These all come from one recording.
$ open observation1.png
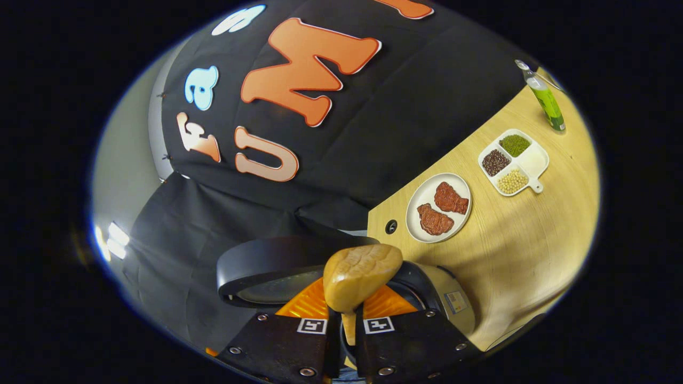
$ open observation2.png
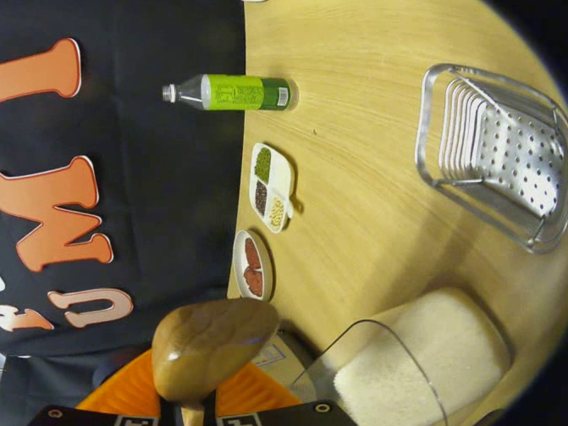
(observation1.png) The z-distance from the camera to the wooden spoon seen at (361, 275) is 8 cm.
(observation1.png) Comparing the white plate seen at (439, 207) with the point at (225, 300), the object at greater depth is the white plate seen at (439, 207).
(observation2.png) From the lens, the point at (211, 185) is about 71 cm away.
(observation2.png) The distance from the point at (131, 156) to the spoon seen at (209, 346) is 63 cm.
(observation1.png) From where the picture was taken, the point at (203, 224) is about 70 cm away.
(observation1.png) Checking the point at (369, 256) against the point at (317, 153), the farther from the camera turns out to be the point at (317, 153).
